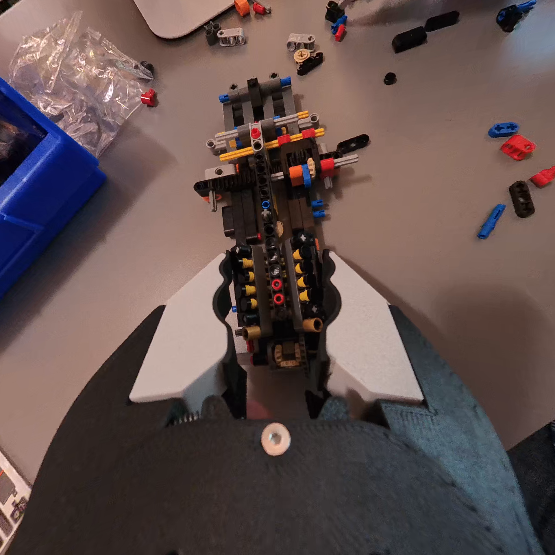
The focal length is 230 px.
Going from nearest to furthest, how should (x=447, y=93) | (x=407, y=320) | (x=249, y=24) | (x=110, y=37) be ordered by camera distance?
(x=407, y=320), (x=447, y=93), (x=249, y=24), (x=110, y=37)

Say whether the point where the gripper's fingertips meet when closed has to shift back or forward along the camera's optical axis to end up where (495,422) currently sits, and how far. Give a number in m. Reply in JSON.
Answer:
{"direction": "back", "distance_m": 0.020}

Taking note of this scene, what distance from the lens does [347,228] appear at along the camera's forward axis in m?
0.163

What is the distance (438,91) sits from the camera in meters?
0.170

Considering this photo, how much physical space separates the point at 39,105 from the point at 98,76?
6.5 centimetres

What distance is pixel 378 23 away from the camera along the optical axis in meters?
0.187

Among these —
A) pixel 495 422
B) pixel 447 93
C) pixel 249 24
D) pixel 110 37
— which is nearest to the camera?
pixel 495 422

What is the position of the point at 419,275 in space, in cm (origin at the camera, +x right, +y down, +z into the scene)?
(9.2, -0.1, 15.1)

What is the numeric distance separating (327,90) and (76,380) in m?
0.292

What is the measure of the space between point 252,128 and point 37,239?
0.594 ft

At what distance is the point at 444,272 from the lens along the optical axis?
149 mm

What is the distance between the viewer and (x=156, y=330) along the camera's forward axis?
0.263 feet

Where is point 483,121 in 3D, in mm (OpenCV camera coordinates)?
(143, -108, 162)

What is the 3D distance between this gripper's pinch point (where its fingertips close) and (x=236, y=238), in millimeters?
29

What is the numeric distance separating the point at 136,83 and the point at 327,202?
0.206 meters

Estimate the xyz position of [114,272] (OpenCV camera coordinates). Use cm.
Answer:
(-12.8, -0.4, 18.3)

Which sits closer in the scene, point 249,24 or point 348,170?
point 348,170

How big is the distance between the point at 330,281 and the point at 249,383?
0.309 ft

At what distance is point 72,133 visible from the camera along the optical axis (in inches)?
8.17

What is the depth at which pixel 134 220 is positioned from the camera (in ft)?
0.618

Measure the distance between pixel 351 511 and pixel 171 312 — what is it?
0.076 m

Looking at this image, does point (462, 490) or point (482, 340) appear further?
point (482, 340)

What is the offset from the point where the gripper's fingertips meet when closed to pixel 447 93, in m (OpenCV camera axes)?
(0.123, -0.118, 0.017)

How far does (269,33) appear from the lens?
202 millimetres

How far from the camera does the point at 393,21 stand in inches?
7.31

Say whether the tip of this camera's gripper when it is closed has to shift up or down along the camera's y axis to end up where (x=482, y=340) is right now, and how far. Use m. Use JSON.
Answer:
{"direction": "down", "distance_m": 0.053}

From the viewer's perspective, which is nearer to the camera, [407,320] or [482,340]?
[407,320]
